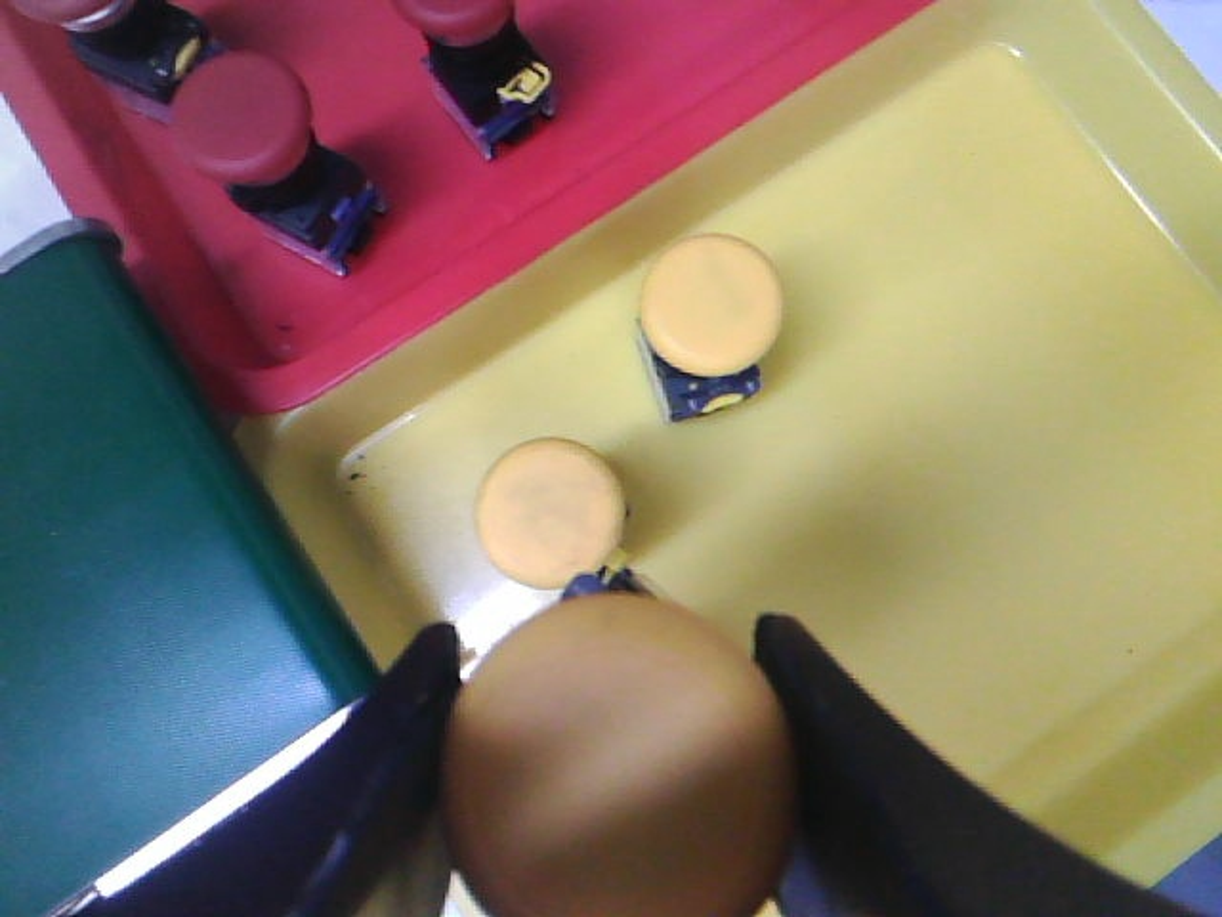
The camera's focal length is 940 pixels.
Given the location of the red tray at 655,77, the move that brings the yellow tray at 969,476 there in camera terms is 3.9 in to the left, 5.5 in up and 1.1 in forward.
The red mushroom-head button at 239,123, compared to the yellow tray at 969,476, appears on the left side in the image.
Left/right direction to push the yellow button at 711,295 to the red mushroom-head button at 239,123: left.
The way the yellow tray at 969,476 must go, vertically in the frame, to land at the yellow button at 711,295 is up.
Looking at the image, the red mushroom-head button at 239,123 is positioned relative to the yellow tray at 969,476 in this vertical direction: up.
